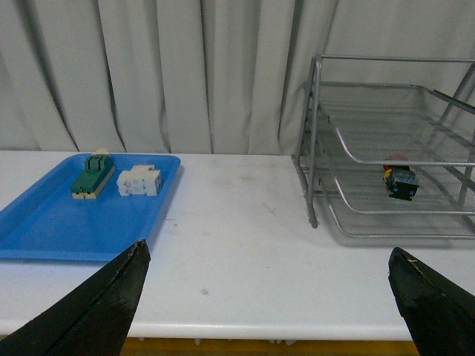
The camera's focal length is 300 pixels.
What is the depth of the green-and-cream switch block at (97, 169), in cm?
60.5
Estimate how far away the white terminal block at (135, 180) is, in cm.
55.9
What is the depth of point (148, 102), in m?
0.663
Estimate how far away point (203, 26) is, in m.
0.585
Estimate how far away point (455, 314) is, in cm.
7.1
